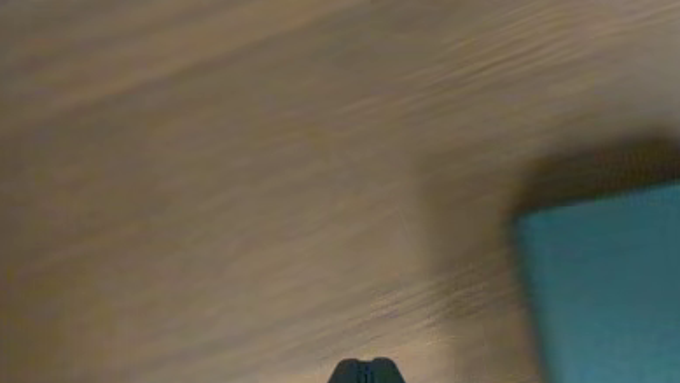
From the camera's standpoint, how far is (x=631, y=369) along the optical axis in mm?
343

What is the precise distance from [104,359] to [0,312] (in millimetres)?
106

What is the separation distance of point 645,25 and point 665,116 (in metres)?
0.076

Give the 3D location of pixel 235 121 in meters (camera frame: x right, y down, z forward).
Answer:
(-0.089, -0.060, 0.493)

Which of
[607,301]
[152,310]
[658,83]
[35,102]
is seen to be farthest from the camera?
[35,102]

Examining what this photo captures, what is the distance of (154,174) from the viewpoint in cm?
50.1

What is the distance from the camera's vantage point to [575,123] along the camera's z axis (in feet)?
1.457

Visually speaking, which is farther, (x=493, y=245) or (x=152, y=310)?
(x=152, y=310)

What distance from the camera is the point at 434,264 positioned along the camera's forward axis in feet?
1.485

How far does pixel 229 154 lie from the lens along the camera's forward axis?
1.612ft

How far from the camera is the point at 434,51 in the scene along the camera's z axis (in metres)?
0.470

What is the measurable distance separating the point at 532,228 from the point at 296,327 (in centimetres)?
21.0

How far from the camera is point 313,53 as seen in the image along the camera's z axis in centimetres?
48.7

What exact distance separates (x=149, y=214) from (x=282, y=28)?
0.197 metres

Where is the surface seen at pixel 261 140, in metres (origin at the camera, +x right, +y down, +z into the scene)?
(-0.066, -0.043, 0.488)

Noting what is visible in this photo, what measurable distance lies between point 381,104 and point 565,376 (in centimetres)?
25.0

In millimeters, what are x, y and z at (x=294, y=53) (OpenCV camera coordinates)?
(-38, -119, 491)

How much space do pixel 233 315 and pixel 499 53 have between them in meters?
0.309

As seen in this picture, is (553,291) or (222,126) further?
(222,126)

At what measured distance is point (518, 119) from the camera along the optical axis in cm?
45.2

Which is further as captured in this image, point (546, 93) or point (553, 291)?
point (546, 93)

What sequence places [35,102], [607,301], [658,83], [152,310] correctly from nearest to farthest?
[607,301] → [658,83] → [152,310] → [35,102]

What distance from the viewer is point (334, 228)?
0.469 meters
